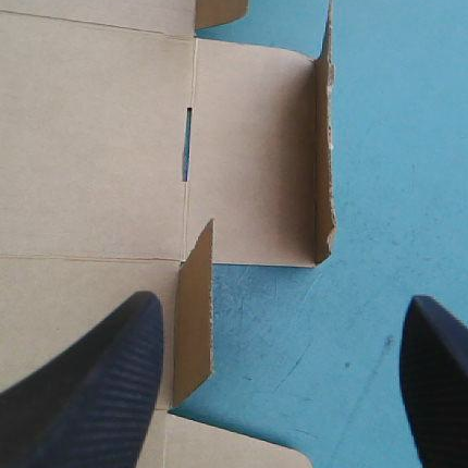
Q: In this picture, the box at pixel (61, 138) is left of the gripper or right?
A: left
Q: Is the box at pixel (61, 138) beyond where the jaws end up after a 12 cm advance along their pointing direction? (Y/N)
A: Y.
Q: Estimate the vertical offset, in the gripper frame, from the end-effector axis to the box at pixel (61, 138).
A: 3.0 cm down.
